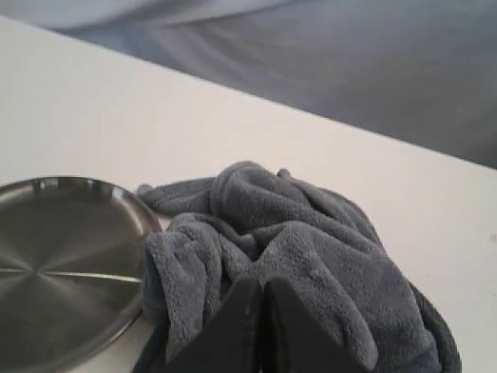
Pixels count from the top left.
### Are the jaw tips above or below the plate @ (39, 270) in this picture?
below

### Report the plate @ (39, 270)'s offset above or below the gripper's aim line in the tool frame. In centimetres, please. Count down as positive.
+16.4

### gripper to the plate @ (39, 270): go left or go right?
left

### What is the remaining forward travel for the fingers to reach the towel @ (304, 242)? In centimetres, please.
27.1

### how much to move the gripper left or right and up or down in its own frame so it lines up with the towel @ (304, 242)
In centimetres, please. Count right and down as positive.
+4.4, +10.1

